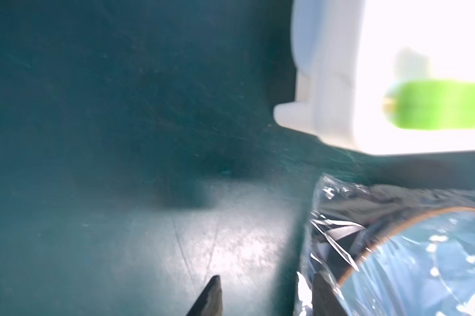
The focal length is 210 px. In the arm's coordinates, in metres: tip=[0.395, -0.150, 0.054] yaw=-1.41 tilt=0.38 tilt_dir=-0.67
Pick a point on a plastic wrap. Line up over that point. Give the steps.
Plastic wrap: at (424, 261)
Going straight down, the gripper lands at: (249, 221)
Error right in the picture ≈ 0.119 m
Error up in the picture ≈ -0.034 m
Picture right, in the arm's axes = (cos(yaw), sin(yaw)) = (cos(-1.41), sin(-1.41)) = (0.160, -0.987)
Picture up, in the arm's axes = (-sin(yaw), cos(yaw)) = (0.987, 0.160)
Move = error right × picture right + error up × picture up = 0.119 × (0.160, -0.987) + (-0.034) × (0.987, 0.160) = (-0.015, -0.123) m
New position = tip + move = (0.395, -0.150) + (-0.015, -0.123) = (0.380, -0.273) m
Distance to move = √((-0.015)² + (-0.123)²) = 0.124 m
Lined up already (within 0.02 m)? 0.124 ≥ 0.02, so no
